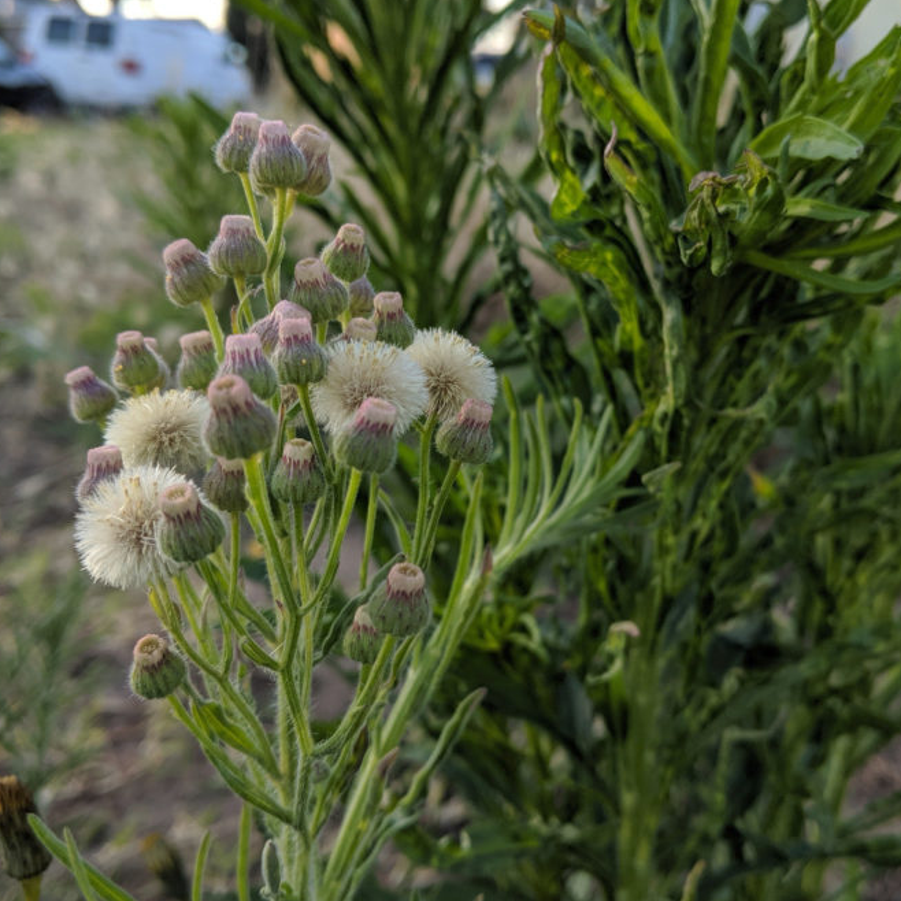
The distance from the camera to the narrow green leaf at pixel 807,140 comes out to 26.7 cm.
The estimated width of the narrow green leaf at pixel 807,140 is 0.9 cm.
